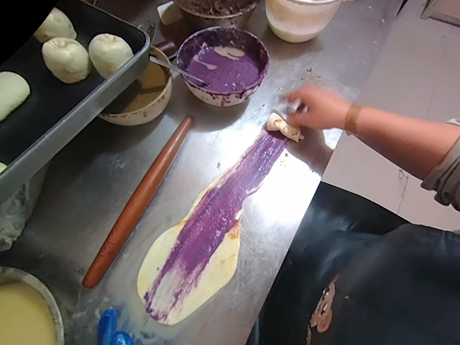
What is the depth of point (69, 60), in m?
0.340
